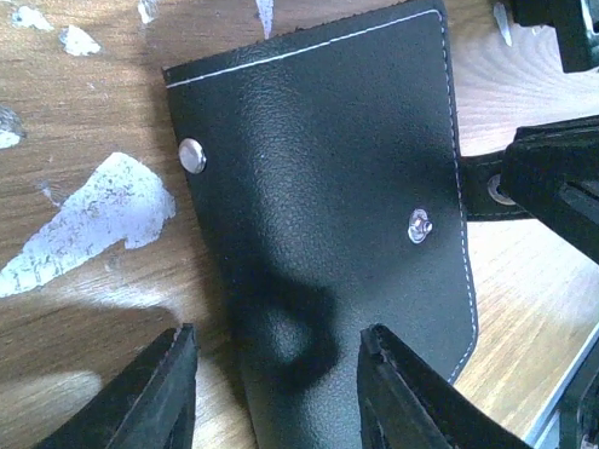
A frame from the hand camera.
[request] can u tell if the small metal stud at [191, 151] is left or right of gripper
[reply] left
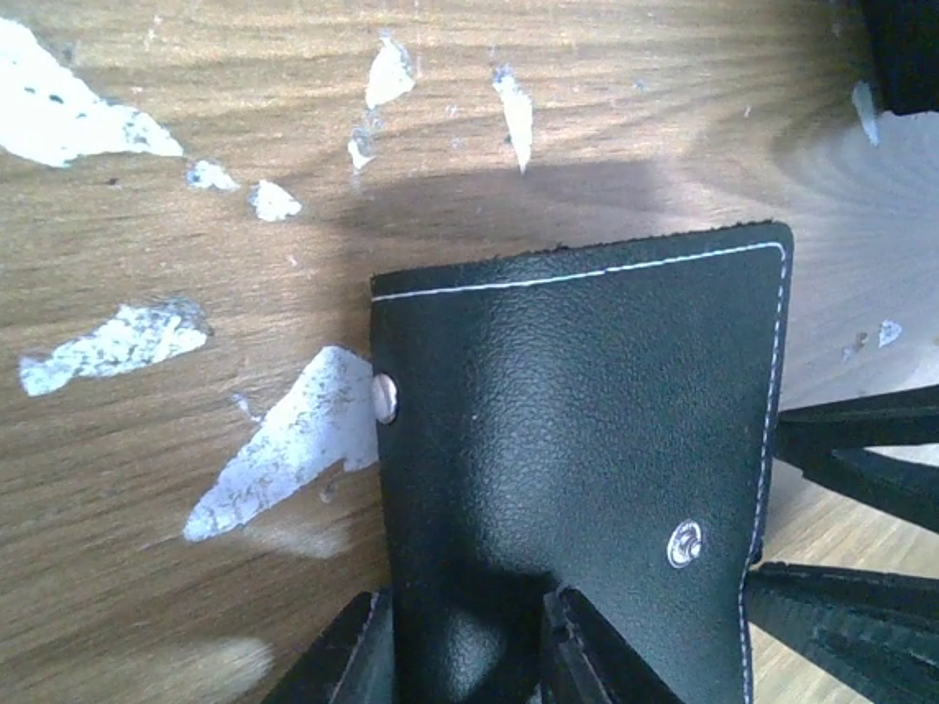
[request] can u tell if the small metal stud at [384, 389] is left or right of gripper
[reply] left
